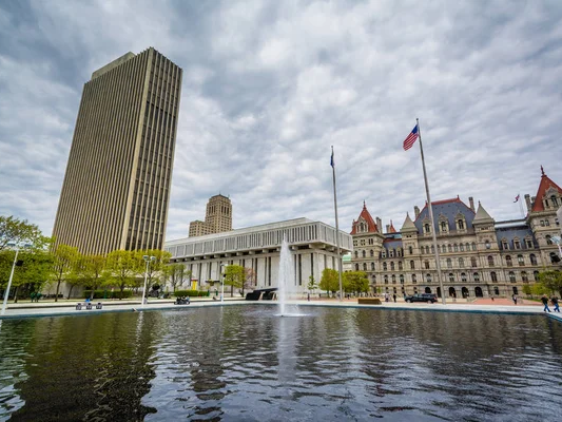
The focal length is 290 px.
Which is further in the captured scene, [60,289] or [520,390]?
[60,289]

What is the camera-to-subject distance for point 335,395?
6.66m

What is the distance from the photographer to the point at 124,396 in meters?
6.53

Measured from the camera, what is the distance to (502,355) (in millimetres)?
10505

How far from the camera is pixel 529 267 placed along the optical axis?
65.3 meters

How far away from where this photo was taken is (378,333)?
51.0ft

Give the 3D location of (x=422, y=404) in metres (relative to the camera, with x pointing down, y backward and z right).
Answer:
(4.03, -6.04, 2.94)

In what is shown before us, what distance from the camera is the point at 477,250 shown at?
70.8m

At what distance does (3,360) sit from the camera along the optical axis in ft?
32.4

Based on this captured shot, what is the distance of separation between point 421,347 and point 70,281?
5970cm

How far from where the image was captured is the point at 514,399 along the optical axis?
6.30 m

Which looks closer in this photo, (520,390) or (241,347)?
(520,390)

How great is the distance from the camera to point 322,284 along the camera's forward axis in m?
70.7

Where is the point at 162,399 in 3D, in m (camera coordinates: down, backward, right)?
(4.13, -6.42, -2.59)

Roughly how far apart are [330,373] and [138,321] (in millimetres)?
18680

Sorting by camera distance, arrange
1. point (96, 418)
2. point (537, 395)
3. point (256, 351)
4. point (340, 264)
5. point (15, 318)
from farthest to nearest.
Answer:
point (340, 264)
point (15, 318)
point (256, 351)
point (537, 395)
point (96, 418)

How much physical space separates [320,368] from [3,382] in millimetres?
8398

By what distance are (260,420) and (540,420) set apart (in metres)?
5.06

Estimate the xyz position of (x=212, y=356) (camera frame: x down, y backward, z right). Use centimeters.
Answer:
(534, -1074, -251)

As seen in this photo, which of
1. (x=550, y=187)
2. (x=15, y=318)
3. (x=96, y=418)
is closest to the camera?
(x=96, y=418)

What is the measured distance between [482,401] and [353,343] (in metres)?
7.11

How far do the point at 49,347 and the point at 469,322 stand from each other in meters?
24.7

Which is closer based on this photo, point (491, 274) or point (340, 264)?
point (340, 264)
